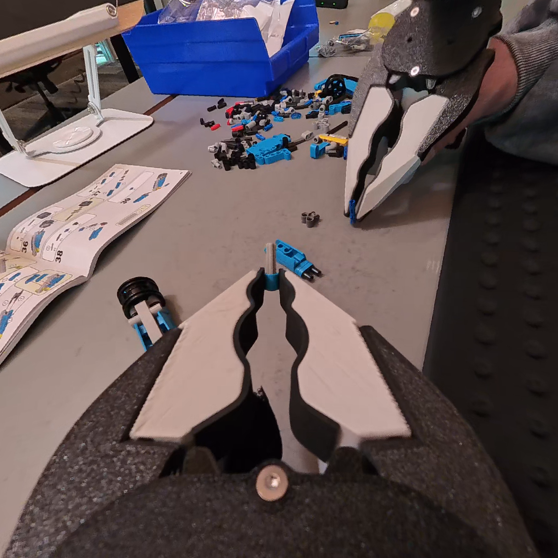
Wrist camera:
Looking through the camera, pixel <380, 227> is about 10 in away.
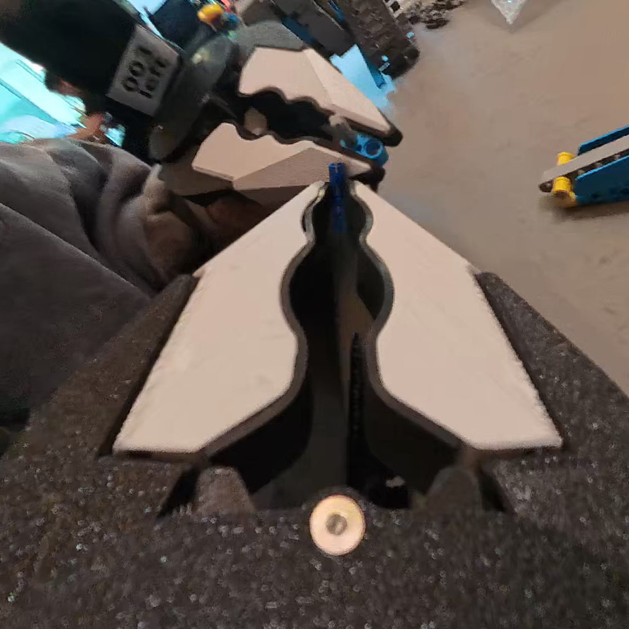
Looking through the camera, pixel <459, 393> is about 3 in away.
